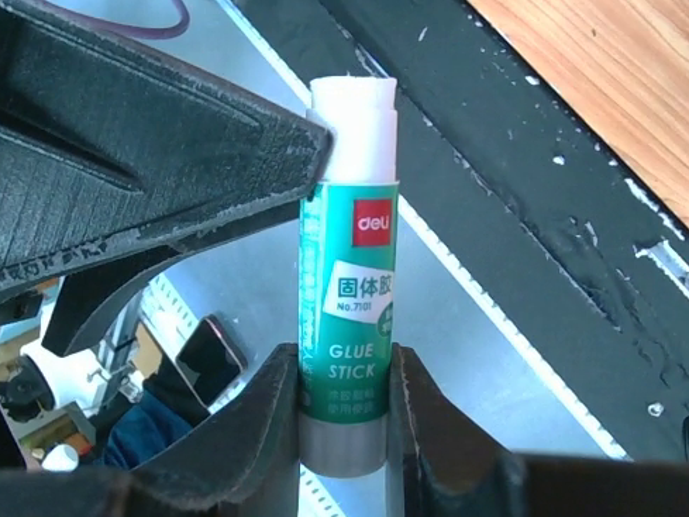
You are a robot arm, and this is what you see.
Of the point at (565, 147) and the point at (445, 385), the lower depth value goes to the point at (565, 147).
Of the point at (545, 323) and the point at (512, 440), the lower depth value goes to the point at (545, 323).
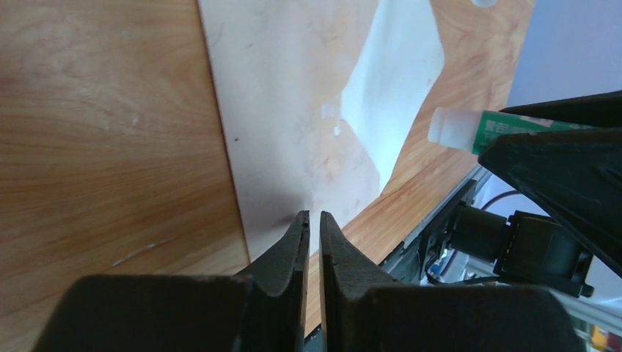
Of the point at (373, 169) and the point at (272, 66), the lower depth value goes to the point at (272, 66).
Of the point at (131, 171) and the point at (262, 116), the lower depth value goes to the point at (131, 171).
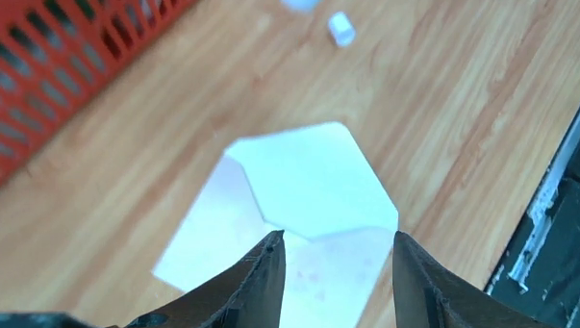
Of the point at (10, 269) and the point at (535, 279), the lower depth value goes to the point at (535, 279).
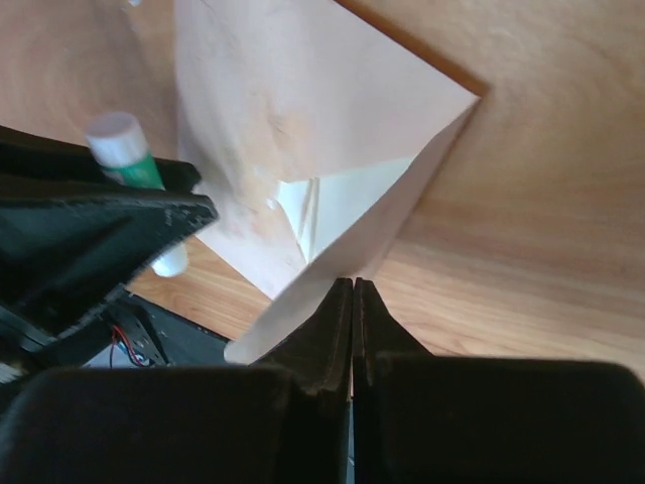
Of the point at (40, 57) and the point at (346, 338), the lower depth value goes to the point at (346, 338).
